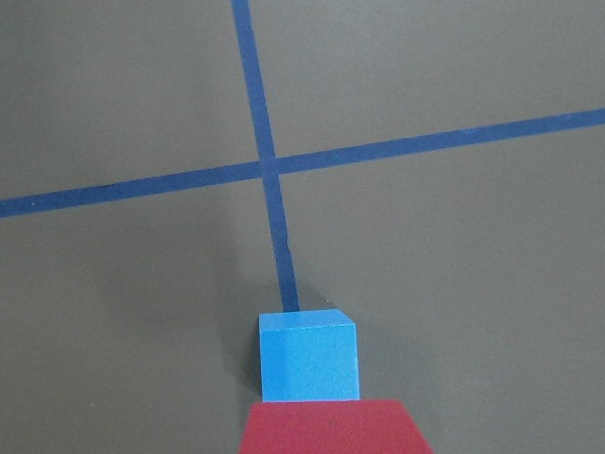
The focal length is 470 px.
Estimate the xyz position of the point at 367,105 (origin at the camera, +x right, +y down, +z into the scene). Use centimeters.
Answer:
(3.9, -7.4, 28.5)

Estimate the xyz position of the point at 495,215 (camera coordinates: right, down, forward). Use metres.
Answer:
(0.119, -0.007, 0.291)

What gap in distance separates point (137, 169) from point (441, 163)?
0.593ft

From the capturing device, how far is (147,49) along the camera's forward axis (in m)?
0.272

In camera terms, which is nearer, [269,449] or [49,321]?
[269,449]

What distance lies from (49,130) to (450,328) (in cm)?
26.2

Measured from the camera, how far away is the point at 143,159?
271 mm

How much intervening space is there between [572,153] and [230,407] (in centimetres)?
26.0

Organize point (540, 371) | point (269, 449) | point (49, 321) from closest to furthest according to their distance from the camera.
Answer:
point (269, 449), point (49, 321), point (540, 371)

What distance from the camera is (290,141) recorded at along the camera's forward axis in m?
0.280

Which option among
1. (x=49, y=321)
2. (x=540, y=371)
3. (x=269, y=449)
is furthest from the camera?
(x=540, y=371)

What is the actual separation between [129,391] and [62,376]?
0.126ft

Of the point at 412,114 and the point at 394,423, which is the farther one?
the point at 412,114

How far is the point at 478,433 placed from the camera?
288 mm

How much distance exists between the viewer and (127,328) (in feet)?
0.884

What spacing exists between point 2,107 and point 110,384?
169mm

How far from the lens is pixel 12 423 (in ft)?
0.859

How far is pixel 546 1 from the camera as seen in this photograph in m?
0.296

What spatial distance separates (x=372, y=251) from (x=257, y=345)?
8.8 cm

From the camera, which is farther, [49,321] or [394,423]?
[49,321]

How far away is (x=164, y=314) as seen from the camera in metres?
0.272

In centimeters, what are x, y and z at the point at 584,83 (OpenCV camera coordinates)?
(17.7, -9.0, 29.8)

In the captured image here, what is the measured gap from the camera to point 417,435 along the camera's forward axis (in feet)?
0.440
